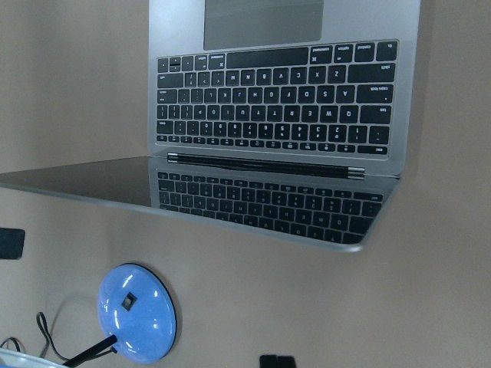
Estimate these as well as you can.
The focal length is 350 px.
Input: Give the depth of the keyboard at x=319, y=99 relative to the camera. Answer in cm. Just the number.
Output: 34.7
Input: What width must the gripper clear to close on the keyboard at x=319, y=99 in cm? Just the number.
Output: 10.5
